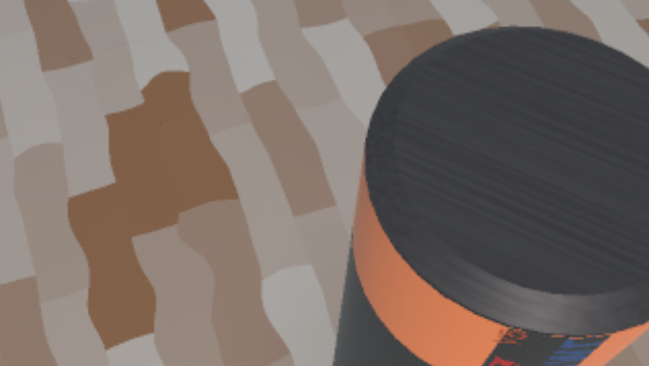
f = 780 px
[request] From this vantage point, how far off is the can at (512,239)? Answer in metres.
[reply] roughly 0.108 m
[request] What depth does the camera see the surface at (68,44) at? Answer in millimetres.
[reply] roughly 290 mm
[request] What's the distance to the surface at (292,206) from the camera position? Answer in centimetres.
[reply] roughly 26.0 cm
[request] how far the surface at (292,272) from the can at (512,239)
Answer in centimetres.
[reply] roughly 14.6 cm
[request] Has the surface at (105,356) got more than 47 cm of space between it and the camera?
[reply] nope
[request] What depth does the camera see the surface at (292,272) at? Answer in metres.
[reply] roughly 0.249 m
